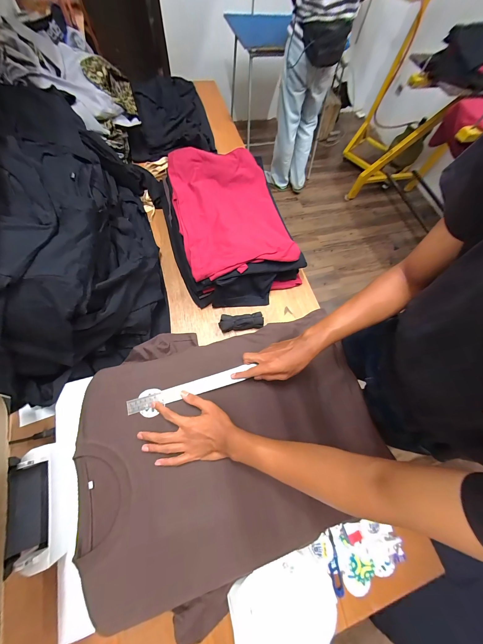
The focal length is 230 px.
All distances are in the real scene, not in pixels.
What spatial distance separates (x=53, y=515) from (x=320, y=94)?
2400mm

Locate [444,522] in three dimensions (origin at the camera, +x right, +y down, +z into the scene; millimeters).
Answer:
(206, 204, 230)

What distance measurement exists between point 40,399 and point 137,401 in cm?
23.1

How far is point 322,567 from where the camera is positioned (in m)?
0.477

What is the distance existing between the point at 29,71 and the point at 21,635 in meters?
1.350

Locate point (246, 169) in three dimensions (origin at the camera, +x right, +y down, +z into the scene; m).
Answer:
(0.019, -0.542, 0.806)

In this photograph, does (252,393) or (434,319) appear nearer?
(434,319)

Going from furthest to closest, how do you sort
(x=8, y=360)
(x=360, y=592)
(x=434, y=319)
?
(x=360, y=592)
(x=8, y=360)
(x=434, y=319)

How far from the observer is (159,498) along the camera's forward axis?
0.409m

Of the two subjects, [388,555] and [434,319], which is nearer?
[434,319]

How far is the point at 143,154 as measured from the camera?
87.3 cm

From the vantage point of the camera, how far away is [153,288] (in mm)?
621

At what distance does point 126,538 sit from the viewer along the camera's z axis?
1.258ft

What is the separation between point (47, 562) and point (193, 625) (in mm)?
286

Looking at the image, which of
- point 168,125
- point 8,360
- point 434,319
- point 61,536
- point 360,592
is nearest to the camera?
point 434,319

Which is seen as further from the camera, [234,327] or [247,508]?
[234,327]

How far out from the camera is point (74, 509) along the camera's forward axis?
40.8cm

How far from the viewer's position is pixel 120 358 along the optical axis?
60.5 centimetres

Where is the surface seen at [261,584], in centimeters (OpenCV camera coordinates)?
(4.0, 51.9, 44.9)

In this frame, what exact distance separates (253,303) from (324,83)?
177.3 cm

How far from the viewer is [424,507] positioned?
244mm

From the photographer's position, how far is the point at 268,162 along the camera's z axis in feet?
6.802

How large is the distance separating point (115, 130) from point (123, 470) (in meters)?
1.015
